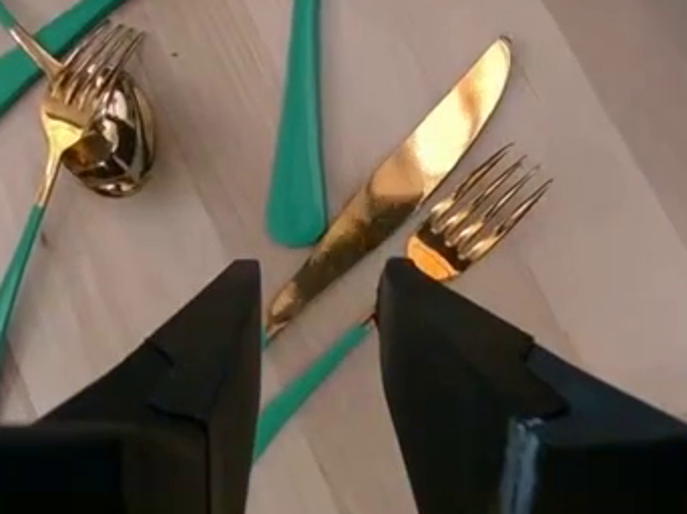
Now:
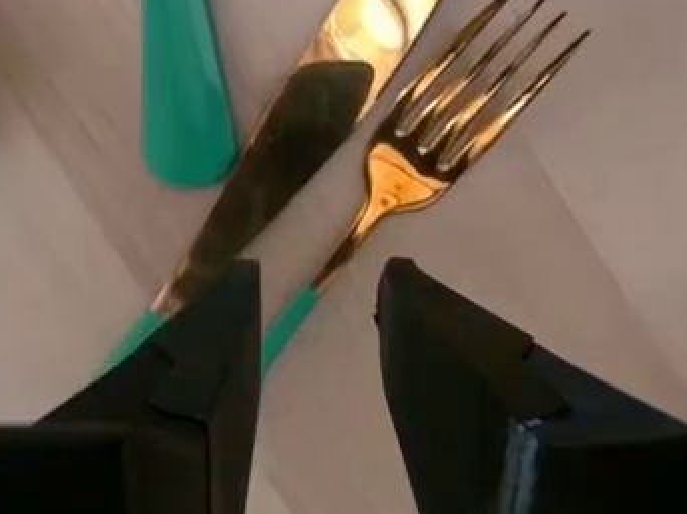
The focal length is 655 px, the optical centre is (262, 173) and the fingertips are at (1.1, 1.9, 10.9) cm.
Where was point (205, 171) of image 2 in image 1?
[302, 238]
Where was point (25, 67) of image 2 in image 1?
[200, 159]
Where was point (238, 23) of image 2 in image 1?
[337, 148]
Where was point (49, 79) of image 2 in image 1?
[215, 169]
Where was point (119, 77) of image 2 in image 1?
[257, 172]
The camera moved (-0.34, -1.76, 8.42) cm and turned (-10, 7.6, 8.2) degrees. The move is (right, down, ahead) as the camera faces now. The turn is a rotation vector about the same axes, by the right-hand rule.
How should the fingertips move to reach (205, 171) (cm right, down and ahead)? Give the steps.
Same point in image 1: (302, 238)
Lens distortion: small
With the camera's turn undone = (302, 238) rotated by (10, -7.6, -8.2) degrees = (216, 123)
Disparity in y = 123 - 171 = -48 px
Pixels from centre = 123 - 173 = -50 px
Depth = (focal length × move down - pixels from centre × move ahead) / disparity = (655 × (-1.76) - (-50) × 8.42) / (-48) = (-1152.8 - (-421)) / (-48) = -731.8 / (-48) = 15.2 cm
Right of the camera = (x - centre x) × depth / focal length = (205 - 262) × 15.2 / 655 = -1.3 cm
Down from the camera = (y - centre y) × depth / focal length = (171 - 173) × 15.2 / 655 = 0.0 cm
Offset = (right, down, depth) - fingertips = (-1.3, 0.0, 15.2) - (1.1, 1.9, 10.9) = (-2.4, -1.9, 4.3) cm
Would closing now pinch that exact spot? no
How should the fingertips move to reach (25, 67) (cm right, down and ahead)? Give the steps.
Same point in image 1: (200, 159)
Lens distortion: small
With the camera's turn undone = (200, 159) rotated by (10, -7.6, -8.2) degrees = (99, 57)
Disparity in x = 99 - 25 = 74 px
Pixels from centre = 99 - 262 = -163 px
Depth = (focal length × move right - pixels from centre × move ahead) / disparity = (655 × (-0.34) - (-163) × 8.42) / 74 = (-222.7 - (-1372.46)) / 74 = 1149.76 / 74 = 15.5 cm
Right of the camera = (x - centre x) × depth / focal length = (25 - 262) × 15.5 / 655 = -5.6 cm
Down from the camera = (y - centre y) × depth / focal length = (67 - 173) × 15.5 / 655 = -2.5 cm
Offset = (right, down, depth) - fingertips = (-5.6, -2.5, 15.5) - (1.1, 1.9, 10.9) = (-6.7, -4.4, 4.6) cm
Would closing now pinch that exact spot? no
